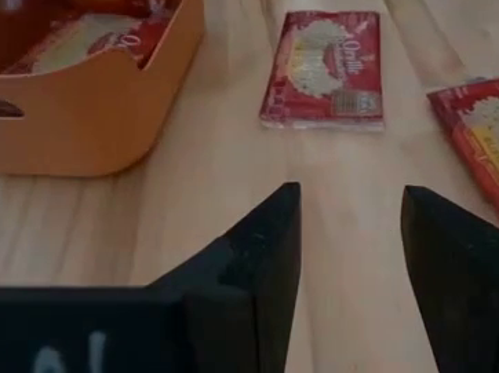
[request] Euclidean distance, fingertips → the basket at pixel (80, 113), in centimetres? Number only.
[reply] 24.4
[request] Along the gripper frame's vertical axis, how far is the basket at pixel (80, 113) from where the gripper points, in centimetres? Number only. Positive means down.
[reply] 3.3
